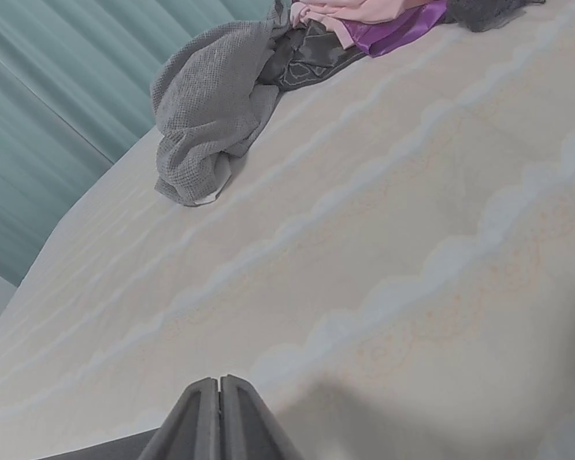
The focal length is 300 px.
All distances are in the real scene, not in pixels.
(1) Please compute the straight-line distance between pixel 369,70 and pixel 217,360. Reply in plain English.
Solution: I'd say 26.6 cm.
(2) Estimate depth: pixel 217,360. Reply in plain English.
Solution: I'd say 14.4 cm.
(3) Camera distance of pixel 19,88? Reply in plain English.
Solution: Its depth is about 106.5 cm.
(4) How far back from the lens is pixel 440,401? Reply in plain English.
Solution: It's roughly 8.5 cm from the lens.
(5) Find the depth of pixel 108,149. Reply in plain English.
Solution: Estimated at 141.2 cm.
